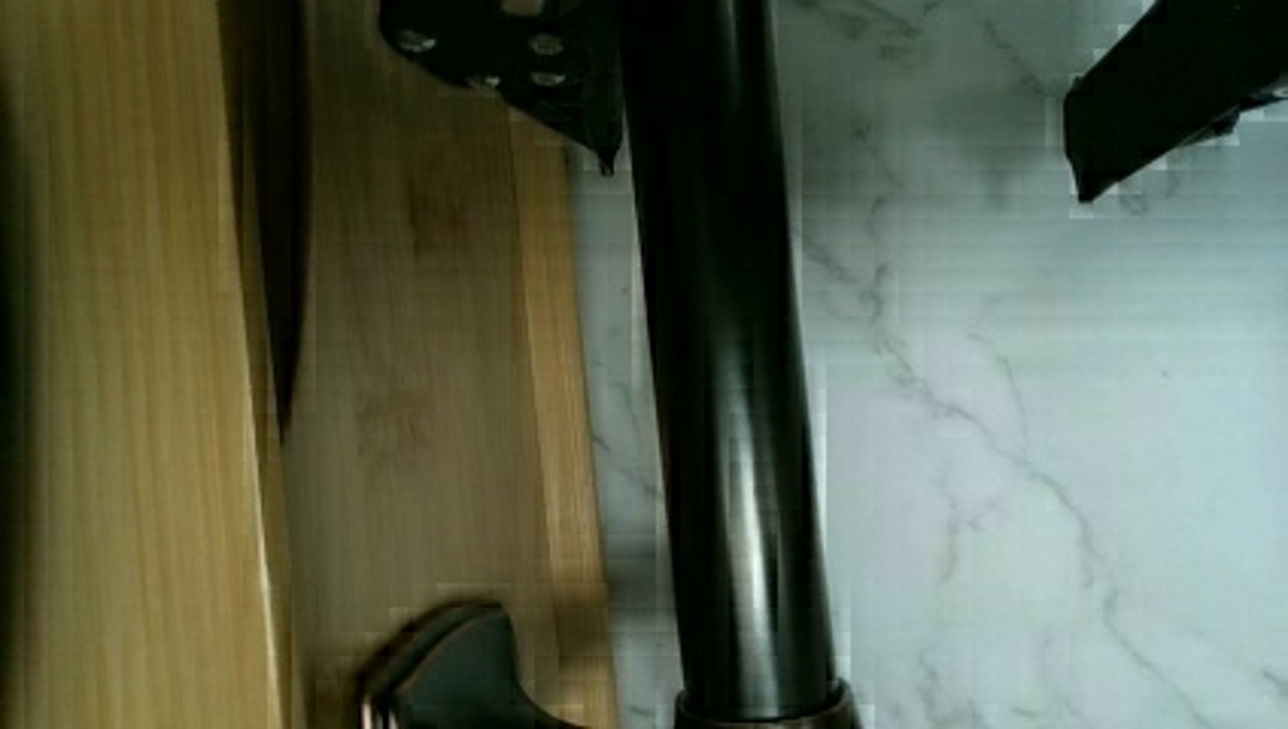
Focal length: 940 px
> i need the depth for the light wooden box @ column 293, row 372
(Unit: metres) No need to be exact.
0.11 metres.
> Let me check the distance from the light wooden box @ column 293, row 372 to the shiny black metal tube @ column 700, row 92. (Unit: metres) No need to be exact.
0.06 metres.
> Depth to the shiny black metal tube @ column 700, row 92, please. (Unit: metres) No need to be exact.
0.13 metres.
